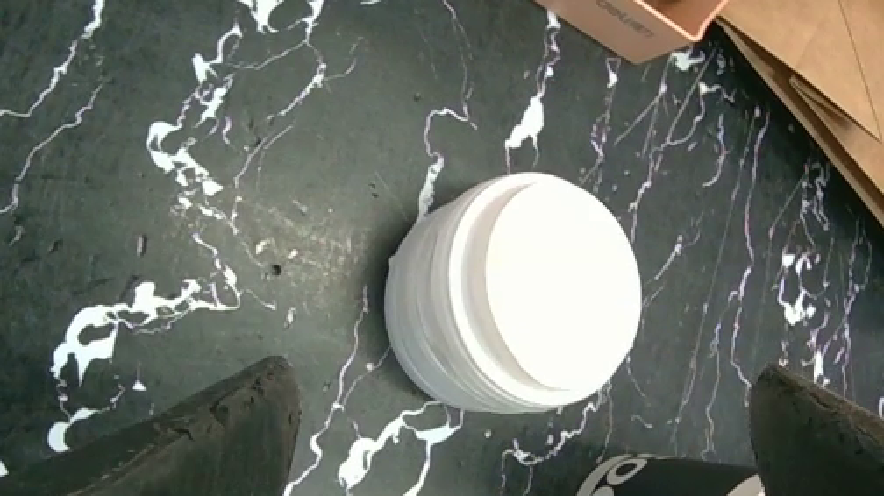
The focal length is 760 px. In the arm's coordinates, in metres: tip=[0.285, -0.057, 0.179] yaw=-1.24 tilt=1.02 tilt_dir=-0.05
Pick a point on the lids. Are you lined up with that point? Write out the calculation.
Lids: pixel (514, 291)
Spot straight below the gripper: (309, 343)
Error right in the image ≈ 0.054 m
Error up in the image ≈ 0.018 m
Image right, in the arm's axes = (cos(yaw), sin(yaw)) = (cos(-1.24), sin(-1.24)) = (0.325, -0.946)
Image up, in the arm's axes = (-sin(yaw), cos(yaw)) = (0.946, 0.325)
Move = error right * image right + error up * image up = 0.054 * (0.325, -0.946) + 0.018 * (0.946, 0.325) = (0.035, -0.045) m
Target = tip + move = (0.285, -0.057) + (0.035, -0.045) = (0.320, -0.102) m
Distance to move = sqrt(0.035^2 + (-0.045)^2) = 0.057 m
Lined up (within 0.02 m)? 0.057 >= 0.02, so no
